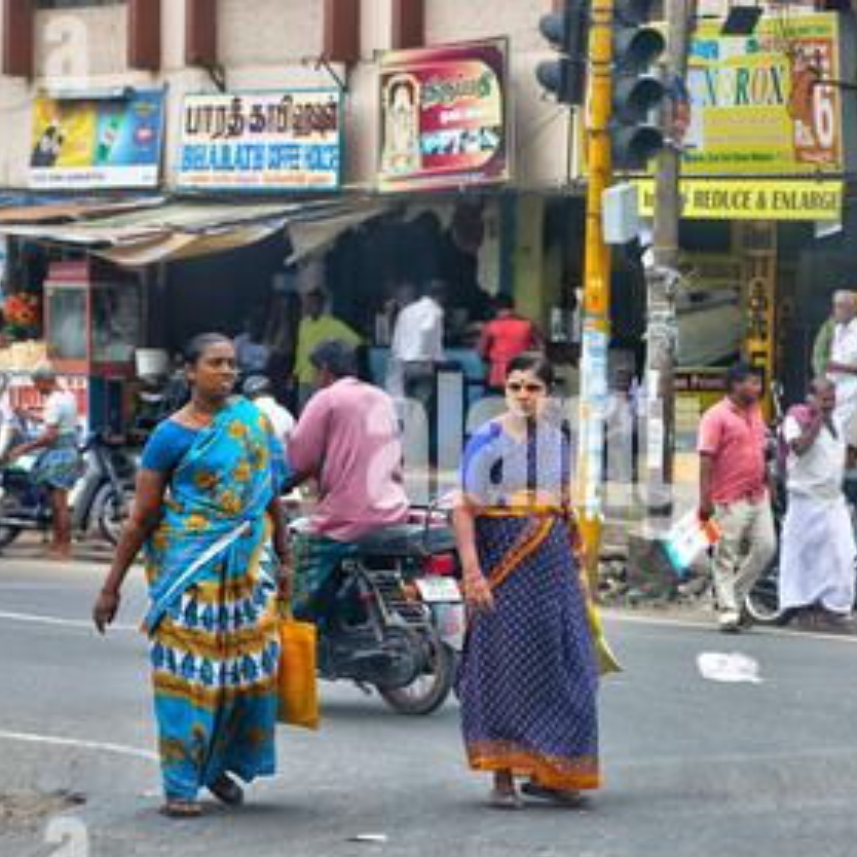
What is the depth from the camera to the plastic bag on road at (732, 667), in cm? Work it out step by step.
Opposite edges: (696, 666), (759, 668)
True size across the line of sight ≈ 34.1 cm
Size in the image = √((759 − 696)² + (668 − 666)²) = 63 px
Focal length ≈ 2590 px
Depth = focal length × true size / size in the image = 2590 × 34.1 / 63 = 1401.9 cm
